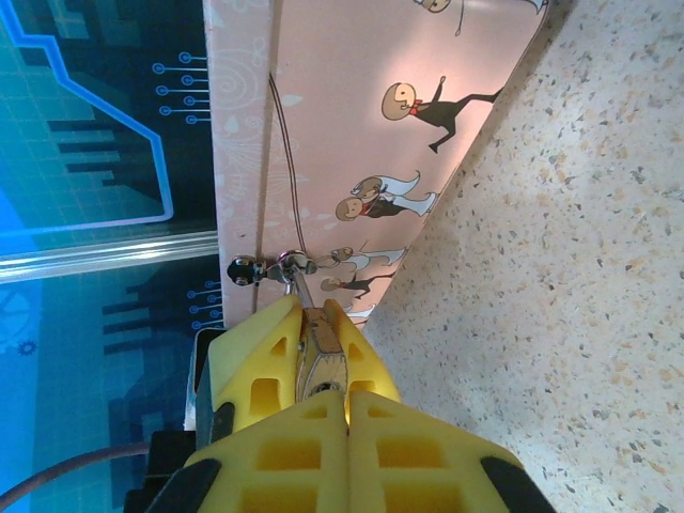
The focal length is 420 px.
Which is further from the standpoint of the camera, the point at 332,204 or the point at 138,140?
the point at 138,140

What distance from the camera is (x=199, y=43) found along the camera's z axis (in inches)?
23.68

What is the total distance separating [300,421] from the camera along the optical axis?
0.251 ft

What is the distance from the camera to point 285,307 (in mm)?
131

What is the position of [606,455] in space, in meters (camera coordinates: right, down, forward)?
(0.087, 0.064, 0.137)

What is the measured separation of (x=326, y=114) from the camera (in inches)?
5.16

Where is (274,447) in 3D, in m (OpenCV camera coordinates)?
(-0.012, 0.032, 0.073)

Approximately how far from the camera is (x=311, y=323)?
0.127 metres

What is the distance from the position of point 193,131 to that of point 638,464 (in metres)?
0.746

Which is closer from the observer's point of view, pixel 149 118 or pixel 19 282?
pixel 149 118

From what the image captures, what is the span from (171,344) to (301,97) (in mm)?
795

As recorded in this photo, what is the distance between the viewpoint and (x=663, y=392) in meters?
0.117

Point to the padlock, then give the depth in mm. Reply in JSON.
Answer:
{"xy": [321, 358], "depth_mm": 113}

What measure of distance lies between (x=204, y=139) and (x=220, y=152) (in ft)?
2.194

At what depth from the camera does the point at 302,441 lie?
72 millimetres

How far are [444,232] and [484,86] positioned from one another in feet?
0.263

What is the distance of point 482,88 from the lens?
5.51 inches

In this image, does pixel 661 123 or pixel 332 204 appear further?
pixel 332 204
